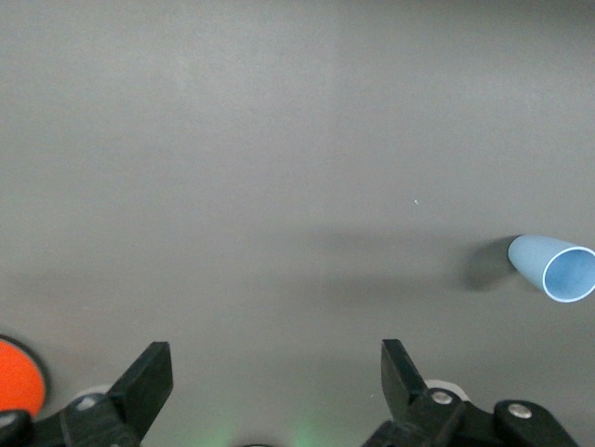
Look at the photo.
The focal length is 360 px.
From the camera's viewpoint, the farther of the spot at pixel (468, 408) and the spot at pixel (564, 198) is the spot at pixel (564, 198).
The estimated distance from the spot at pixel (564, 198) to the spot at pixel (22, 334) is 0.887 m.
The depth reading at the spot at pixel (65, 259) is 0.551 m.
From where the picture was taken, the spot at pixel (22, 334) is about 0.579 m away.
